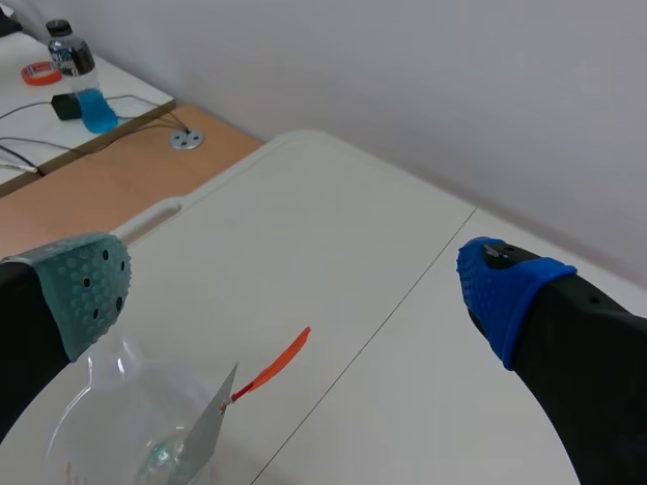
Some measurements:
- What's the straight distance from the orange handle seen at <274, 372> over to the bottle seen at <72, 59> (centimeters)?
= 76.9
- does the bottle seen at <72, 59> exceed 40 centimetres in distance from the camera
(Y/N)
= Y
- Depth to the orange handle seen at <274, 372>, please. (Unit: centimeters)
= 34.8
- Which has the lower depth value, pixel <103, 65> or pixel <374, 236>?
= pixel <374, 236>
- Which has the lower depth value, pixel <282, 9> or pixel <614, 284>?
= pixel <614, 284>
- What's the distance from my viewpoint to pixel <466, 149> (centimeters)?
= 60.0
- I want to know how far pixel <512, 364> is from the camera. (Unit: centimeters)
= 9.5
